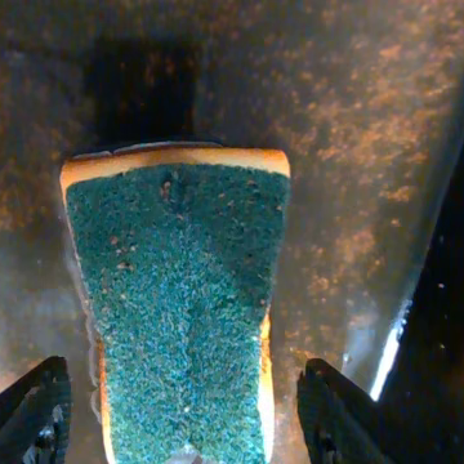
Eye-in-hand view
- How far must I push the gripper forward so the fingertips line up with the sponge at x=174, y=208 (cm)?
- Roughly 1.4 centimetres
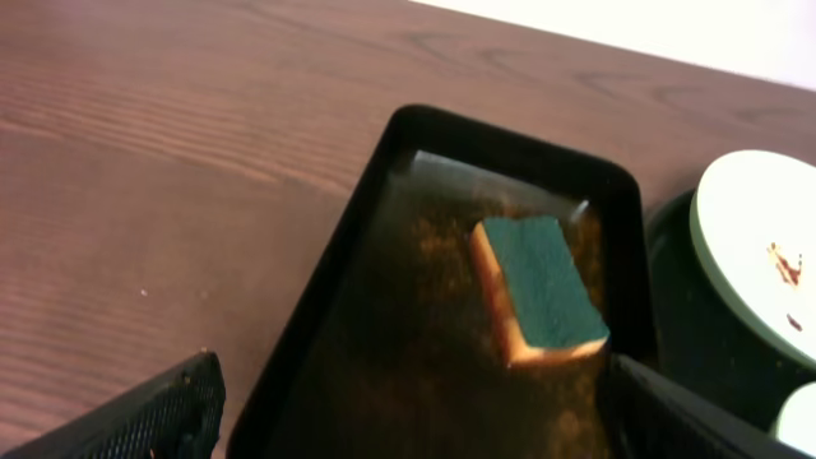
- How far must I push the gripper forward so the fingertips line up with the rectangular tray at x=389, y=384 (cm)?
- Roughly 9.1 centimetres
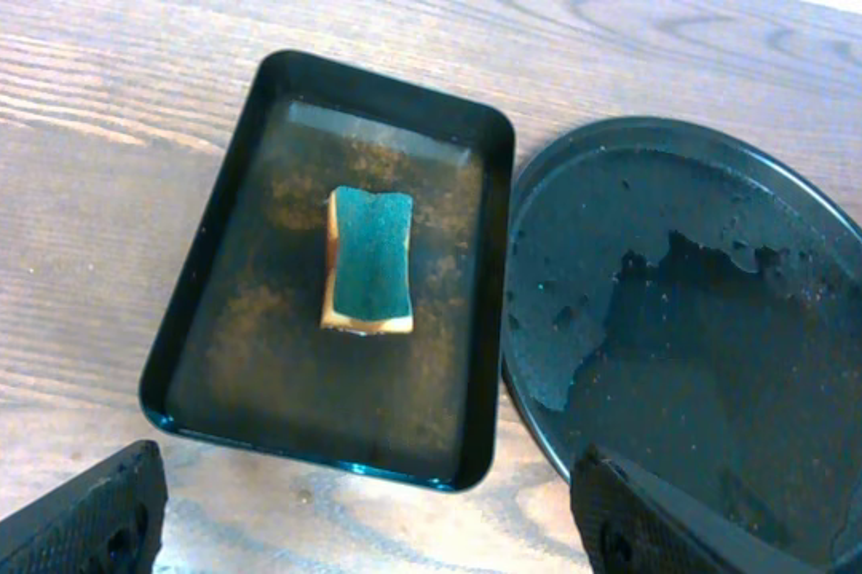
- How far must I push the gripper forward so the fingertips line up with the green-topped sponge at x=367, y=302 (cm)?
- Roughly 20.2 centimetres
